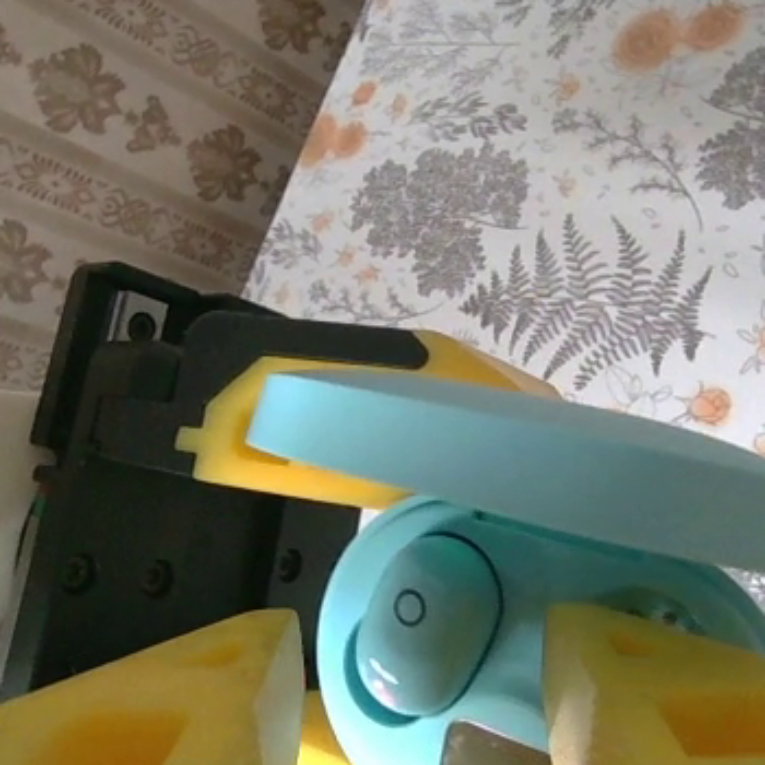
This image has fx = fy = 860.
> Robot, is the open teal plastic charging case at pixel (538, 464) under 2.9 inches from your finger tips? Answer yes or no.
yes
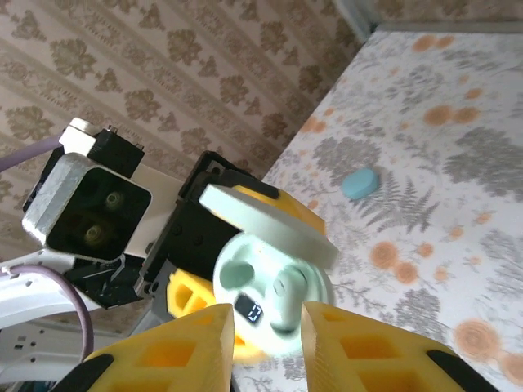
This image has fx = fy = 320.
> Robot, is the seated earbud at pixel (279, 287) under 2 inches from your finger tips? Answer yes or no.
yes
